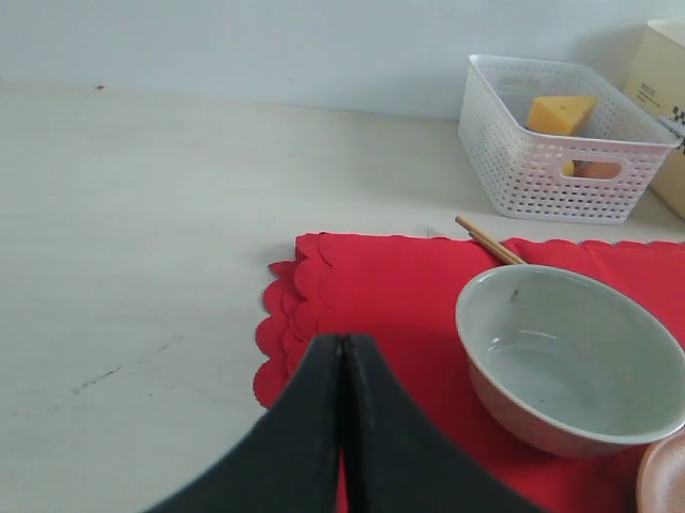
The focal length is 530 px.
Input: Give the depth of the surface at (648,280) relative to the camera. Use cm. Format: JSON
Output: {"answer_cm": 43.0}
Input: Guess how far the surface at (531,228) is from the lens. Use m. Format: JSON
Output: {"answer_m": 0.491}
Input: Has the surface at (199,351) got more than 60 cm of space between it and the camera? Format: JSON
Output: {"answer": false}
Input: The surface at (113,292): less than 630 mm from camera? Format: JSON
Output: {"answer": true}
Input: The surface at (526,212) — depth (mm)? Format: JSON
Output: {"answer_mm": 497}
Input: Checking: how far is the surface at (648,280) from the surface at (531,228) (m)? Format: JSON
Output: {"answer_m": 0.103}
